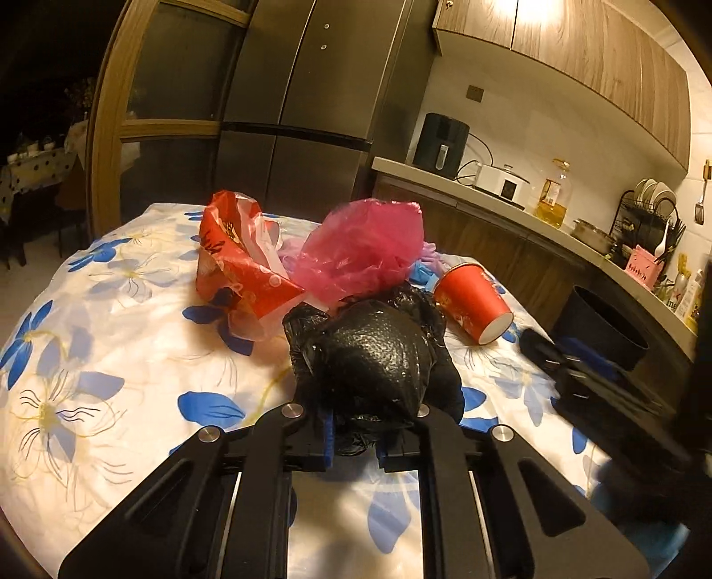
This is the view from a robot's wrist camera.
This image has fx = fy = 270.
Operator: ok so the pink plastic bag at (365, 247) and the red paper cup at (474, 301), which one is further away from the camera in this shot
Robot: The red paper cup.
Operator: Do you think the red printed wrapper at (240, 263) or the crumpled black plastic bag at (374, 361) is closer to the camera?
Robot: The crumpled black plastic bag.
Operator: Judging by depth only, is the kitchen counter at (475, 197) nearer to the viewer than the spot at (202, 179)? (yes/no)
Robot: Yes.
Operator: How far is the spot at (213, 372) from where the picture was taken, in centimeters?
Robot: About 16.6cm.
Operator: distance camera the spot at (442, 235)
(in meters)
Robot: About 0.975m.
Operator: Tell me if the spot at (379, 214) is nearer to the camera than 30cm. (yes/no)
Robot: Yes.
